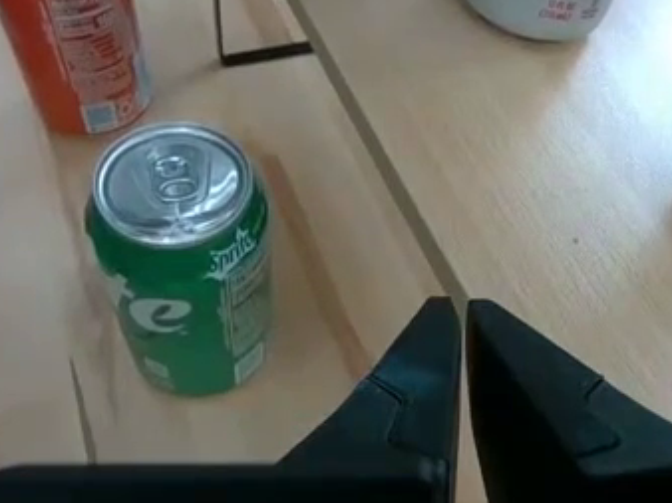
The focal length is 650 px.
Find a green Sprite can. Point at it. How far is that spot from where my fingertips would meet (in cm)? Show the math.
Where the fingertips would meet: at (475, 330), depth ≈ 10.9 cm
Green Sprite can: at (175, 209), depth ≈ 21.4 cm
Forward = object depth - fingertip depth = 21.4 - 10.9 = 10.5 cm
Right of the fingertips ≈ -8.9 cm
Down from the fingertips ≈ -2.2 cm
Straight-line distance = √(forward² + right² + down²) = √(10.5² + (-8.9)² + (-2.2)²) = 13.9 cm
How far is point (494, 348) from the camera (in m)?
0.086
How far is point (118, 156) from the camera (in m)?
0.224
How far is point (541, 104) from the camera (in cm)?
24.4
